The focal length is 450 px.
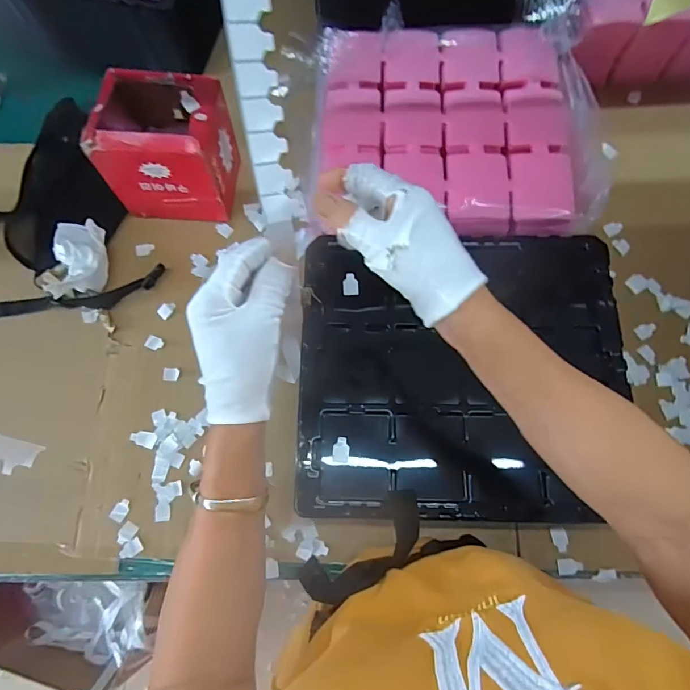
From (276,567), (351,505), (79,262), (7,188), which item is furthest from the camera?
(7,188)

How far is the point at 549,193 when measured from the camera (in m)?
0.552

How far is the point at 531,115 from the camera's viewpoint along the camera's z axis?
577 mm

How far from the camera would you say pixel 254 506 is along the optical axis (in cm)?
33.1

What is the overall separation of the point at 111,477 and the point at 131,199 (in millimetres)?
380

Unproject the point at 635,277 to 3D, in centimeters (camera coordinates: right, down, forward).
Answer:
(40.5, -9.3, 62.9)

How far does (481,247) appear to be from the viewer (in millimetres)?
563

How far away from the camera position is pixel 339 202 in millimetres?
301

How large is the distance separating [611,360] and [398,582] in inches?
13.73

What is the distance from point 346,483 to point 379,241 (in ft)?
0.970

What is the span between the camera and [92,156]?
0.548 m

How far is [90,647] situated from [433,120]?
125.9 centimetres

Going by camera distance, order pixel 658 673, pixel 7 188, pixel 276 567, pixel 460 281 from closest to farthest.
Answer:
pixel 658 673, pixel 460 281, pixel 276 567, pixel 7 188

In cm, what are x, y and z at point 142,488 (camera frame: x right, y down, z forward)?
(-26.1, 18.6, 57.1)

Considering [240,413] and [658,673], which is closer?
[658,673]

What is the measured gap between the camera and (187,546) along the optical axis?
322 mm

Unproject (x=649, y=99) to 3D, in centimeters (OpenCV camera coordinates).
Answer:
(46.4, -37.4, 69.5)

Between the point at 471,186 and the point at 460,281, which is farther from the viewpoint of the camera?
the point at 471,186

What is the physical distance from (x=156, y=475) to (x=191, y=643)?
1.027ft

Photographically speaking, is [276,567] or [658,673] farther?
[276,567]

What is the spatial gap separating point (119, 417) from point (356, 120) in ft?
1.643

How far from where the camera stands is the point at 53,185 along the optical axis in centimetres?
68.7

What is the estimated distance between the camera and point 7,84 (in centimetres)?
74.5
